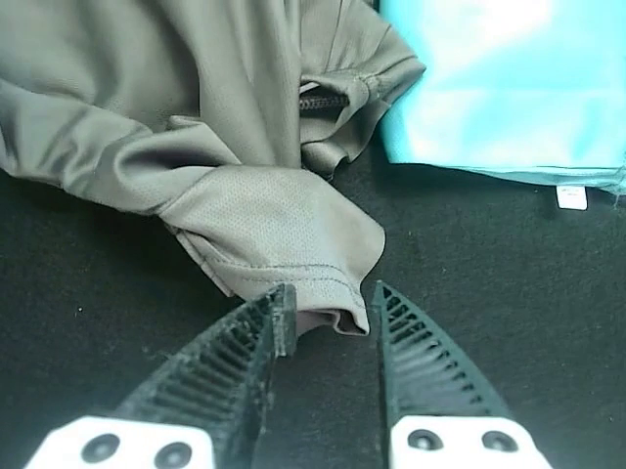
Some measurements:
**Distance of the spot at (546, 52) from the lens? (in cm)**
About 22.6 centimeters.

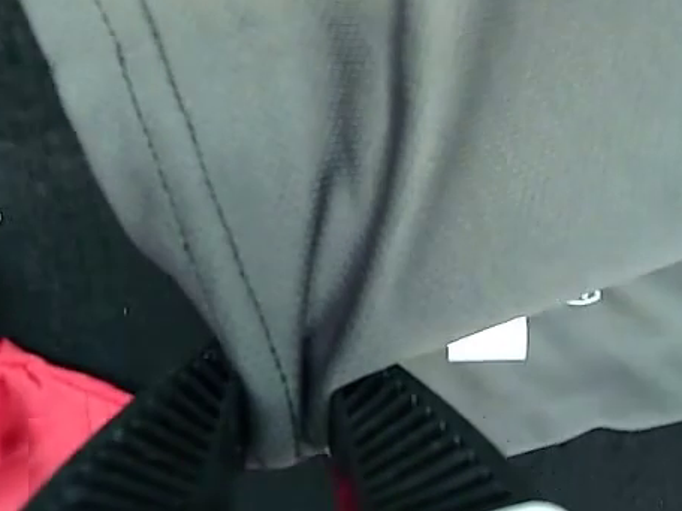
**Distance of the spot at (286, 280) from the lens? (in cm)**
About 14.3 centimeters.

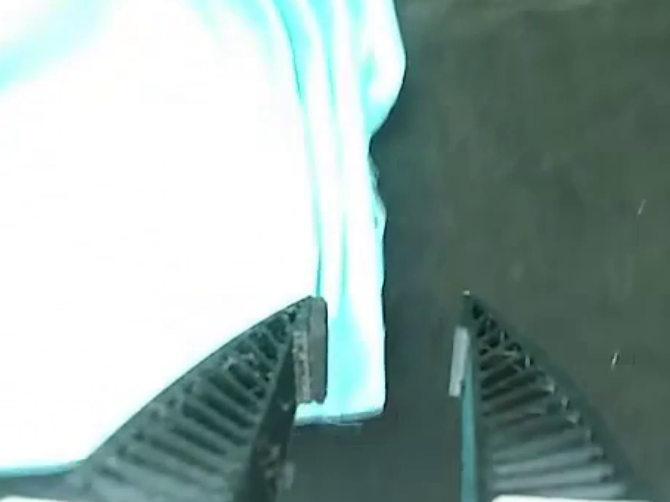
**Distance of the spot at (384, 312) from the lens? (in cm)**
About 19.9 centimeters.

